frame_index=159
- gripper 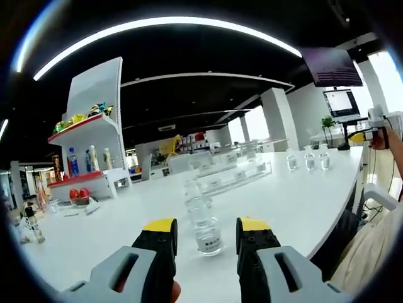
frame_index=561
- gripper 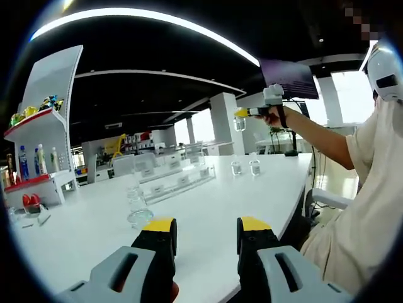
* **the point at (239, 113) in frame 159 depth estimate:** 5554 mm.
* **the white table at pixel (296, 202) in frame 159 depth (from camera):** 237 mm.
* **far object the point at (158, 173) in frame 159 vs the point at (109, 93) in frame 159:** The point at (158, 173) in frame 159.
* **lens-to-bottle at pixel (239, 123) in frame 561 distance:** 480 mm.
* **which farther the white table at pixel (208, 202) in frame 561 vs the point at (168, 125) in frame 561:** The point at (168, 125) in frame 561.
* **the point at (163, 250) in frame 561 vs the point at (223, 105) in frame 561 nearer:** The point at (163, 250) in frame 561.
